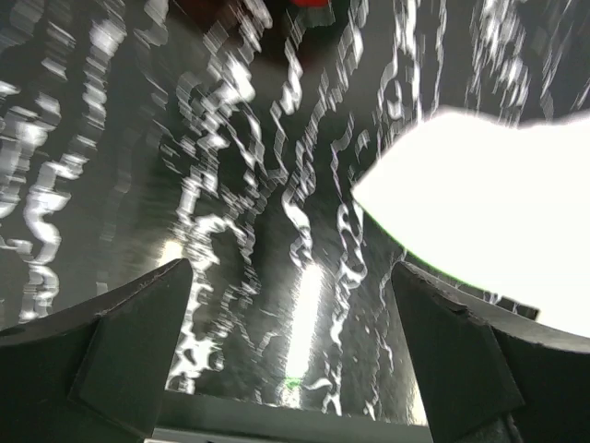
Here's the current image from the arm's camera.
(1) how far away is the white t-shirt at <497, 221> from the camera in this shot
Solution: 38cm
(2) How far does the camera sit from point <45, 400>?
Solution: 6cm
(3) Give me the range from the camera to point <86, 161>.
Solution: 32cm
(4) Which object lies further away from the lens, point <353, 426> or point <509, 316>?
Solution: Point <353, 426>
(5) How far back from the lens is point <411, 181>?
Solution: 37cm
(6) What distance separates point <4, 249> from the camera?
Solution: 30cm
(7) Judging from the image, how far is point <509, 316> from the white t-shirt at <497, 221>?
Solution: 33cm
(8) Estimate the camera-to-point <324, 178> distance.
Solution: 35cm
